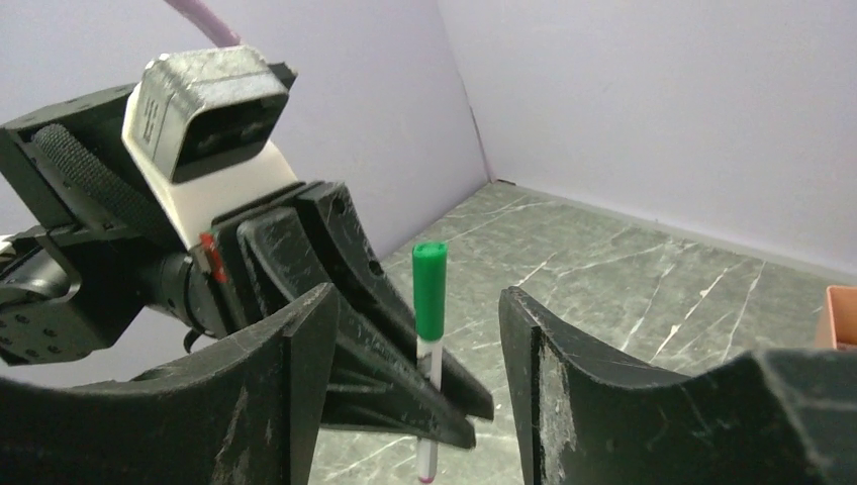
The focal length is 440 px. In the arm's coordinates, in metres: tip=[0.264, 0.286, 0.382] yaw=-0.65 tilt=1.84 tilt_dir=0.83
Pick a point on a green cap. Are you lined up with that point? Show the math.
Green cap: pixel (430, 252)
Spot straight below the gripper: (467, 405)
Offset right in the image: about 0.007 m, after correcting for the viewing angle (in raw pixels, the point is left of the landing spot)
Offset up in the image: about 0.009 m
Image right, in the arm's axes = (cos(yaw), sin(yaw)) = (cos(-0.65), sin(-0.65)) = (0.796, -0.605)
Image up, in the arm's axes = (-sin(yaw), cos(yaw)) = (0.605, 0.796)
Move = offset right * image right + offset up * image up = 0.007 * (0.796, -0.605) + 0.009 * (0.605, 0.796) = (0.011, 0.003) m
Goal = tip + move = (0.264, 0.286) + (0.011, 0.003) = (0.275, 0.289) m
Length of the move = sqrt(0.011^2 + 0.003^2) = 0.011 m
Lined up (within 0.02 m)? 0.011 < 0.02, so yes
